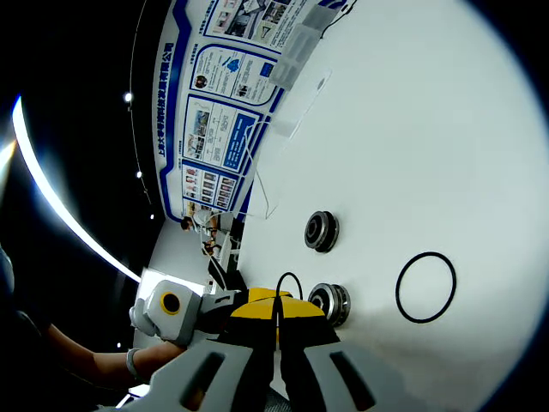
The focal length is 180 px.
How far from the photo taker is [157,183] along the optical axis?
10.420ft

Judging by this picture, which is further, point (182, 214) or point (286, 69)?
point (182, 214)

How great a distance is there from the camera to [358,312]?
0.392 ft

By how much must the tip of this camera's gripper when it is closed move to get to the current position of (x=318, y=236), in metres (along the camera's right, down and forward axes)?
(0.038, -0.037, 0.057)

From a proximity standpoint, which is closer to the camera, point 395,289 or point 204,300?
point 395,289

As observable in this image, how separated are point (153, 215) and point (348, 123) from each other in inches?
177.39

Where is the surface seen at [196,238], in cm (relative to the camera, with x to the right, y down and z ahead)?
(-204.0, 64.8, 423.8)

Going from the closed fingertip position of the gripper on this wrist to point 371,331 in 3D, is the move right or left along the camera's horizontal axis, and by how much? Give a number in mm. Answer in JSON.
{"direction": "right", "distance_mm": 64}

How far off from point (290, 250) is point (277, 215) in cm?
13.7

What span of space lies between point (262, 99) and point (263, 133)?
500 millimetres

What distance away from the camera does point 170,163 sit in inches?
108.34

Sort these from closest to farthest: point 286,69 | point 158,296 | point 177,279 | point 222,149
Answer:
point 158,296, point 286,69, point 222,149, point 177,279

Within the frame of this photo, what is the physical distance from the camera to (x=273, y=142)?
807 millimetres

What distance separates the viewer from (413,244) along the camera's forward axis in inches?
3.71

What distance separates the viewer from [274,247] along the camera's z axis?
0.366 metres

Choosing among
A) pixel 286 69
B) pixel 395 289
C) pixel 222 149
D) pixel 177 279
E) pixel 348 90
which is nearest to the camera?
pixel 395 289

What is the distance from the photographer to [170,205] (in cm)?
375.0

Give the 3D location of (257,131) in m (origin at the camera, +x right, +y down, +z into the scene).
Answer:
(-0.269, -1.092, 2.277)

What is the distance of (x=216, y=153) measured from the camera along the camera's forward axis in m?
2.568

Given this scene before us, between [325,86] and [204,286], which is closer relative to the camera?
[325,86]

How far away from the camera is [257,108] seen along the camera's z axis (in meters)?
1.992

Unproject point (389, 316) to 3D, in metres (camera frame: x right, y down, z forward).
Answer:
(0.076, 0.070, 0.091)

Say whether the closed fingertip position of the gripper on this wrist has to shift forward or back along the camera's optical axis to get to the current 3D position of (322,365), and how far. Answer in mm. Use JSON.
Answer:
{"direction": "back", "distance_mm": 81}

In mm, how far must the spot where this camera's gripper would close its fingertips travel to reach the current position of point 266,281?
238

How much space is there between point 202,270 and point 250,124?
11.236 ft

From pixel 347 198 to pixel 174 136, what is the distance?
9.616 feet

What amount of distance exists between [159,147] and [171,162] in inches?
15.16
